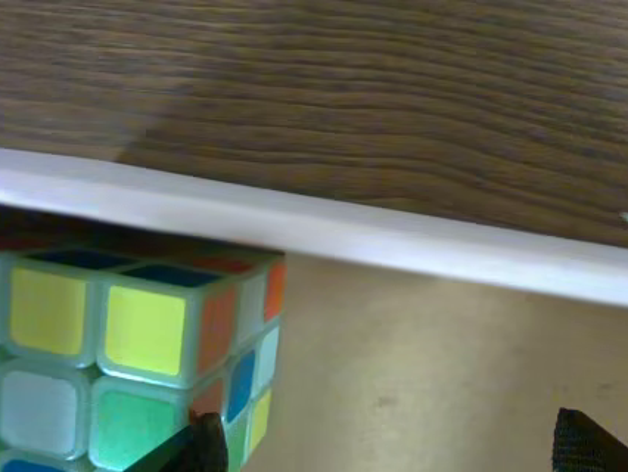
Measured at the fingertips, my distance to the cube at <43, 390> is 2.7 in.
